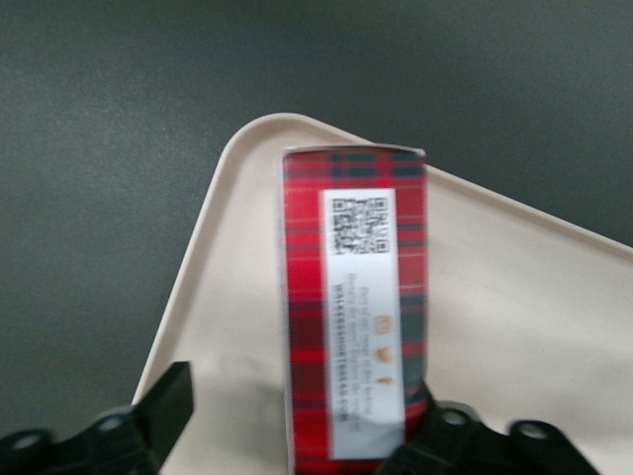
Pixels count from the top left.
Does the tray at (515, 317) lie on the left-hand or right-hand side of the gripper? right
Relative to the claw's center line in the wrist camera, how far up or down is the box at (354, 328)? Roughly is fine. up by 0.04 meters
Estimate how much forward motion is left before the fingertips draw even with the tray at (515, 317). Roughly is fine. 0.06 meters
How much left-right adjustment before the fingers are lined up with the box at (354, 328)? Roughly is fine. right by 0.02 meters
